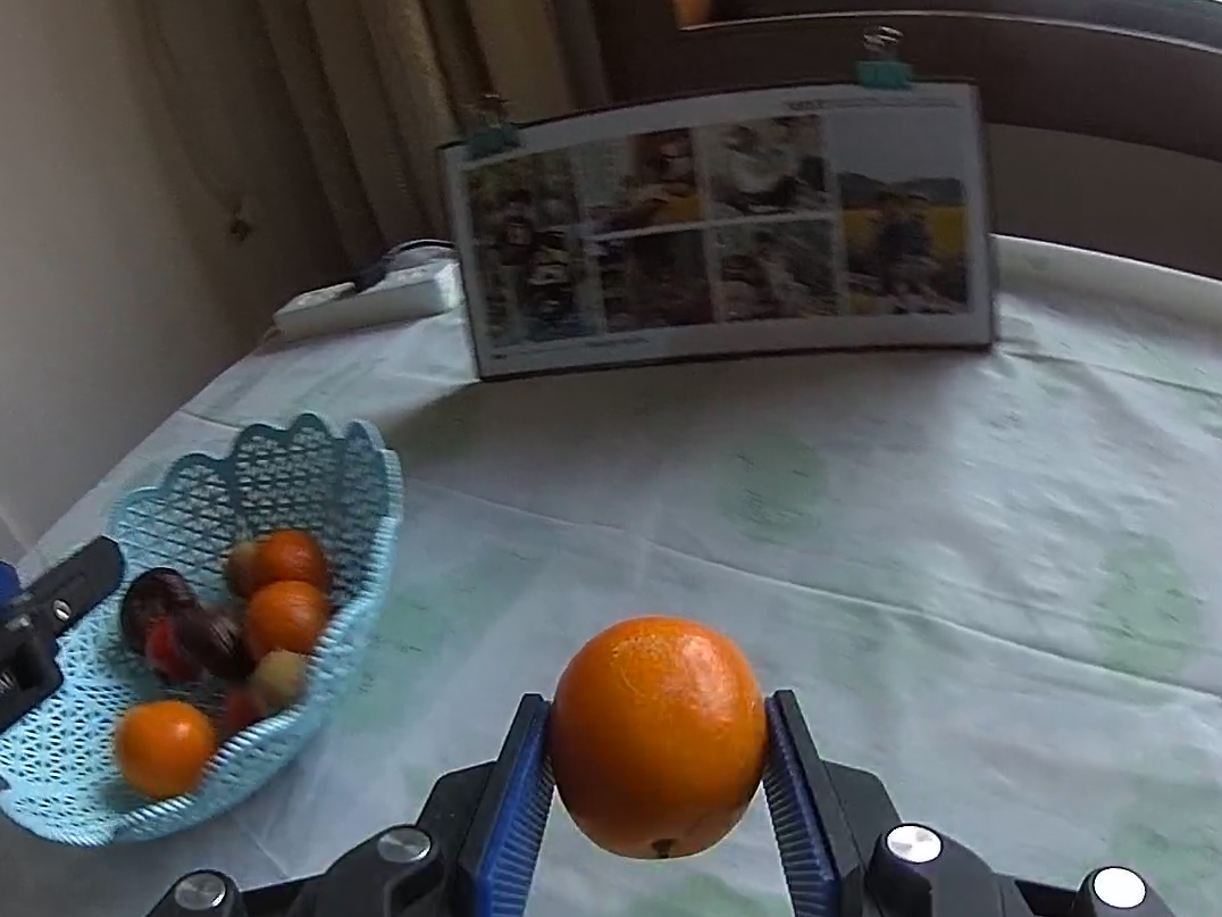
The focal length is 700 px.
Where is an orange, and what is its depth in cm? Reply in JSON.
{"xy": [656, 736], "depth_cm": 10.1}
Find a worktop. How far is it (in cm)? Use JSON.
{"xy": [1063, 581], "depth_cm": 21.4}
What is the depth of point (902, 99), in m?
0.283
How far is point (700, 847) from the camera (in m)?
0.108
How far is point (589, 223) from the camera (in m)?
0.347
